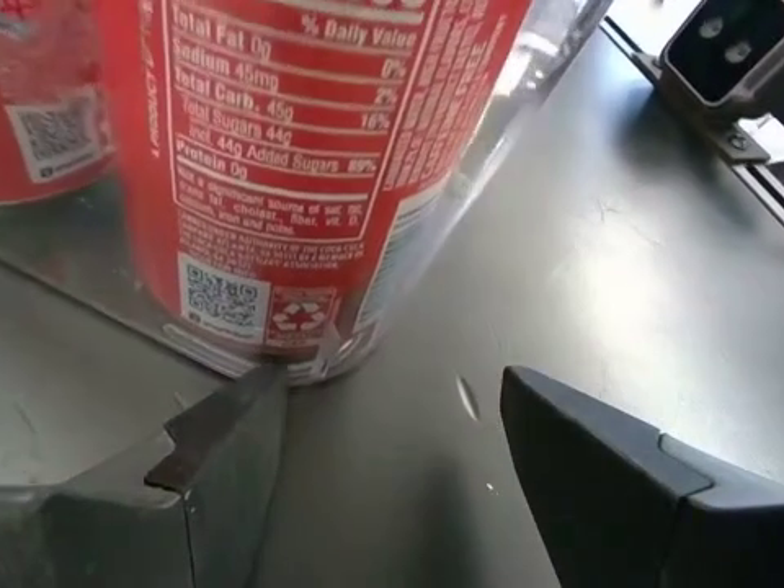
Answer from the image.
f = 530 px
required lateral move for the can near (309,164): left
